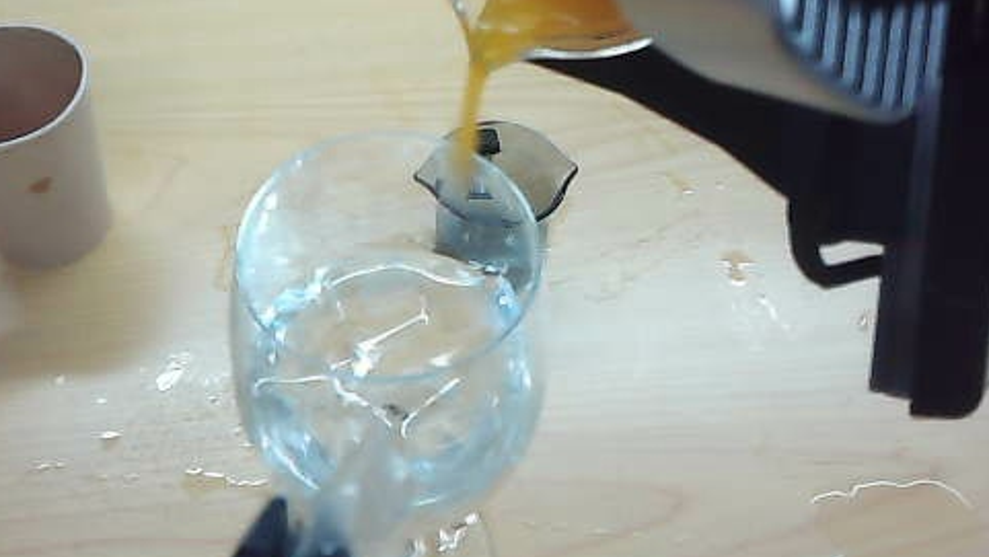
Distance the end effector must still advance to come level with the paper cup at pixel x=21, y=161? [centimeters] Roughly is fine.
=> 26 centimeters
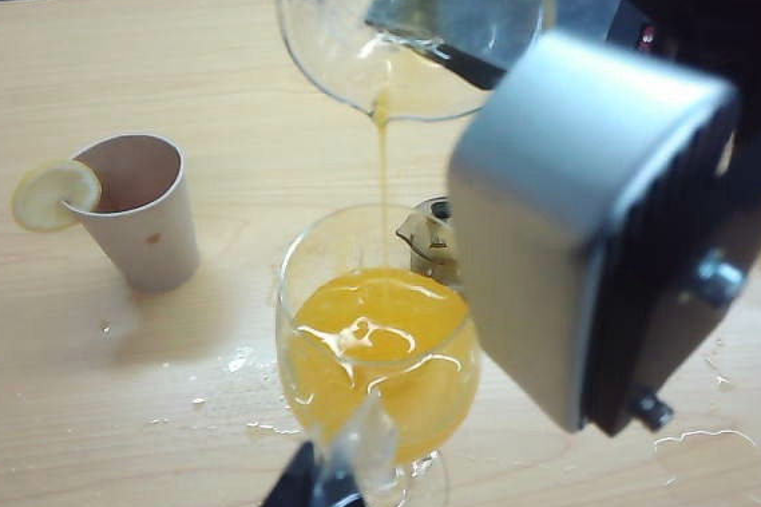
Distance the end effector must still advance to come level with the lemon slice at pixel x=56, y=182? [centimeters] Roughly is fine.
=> 26 centimeters
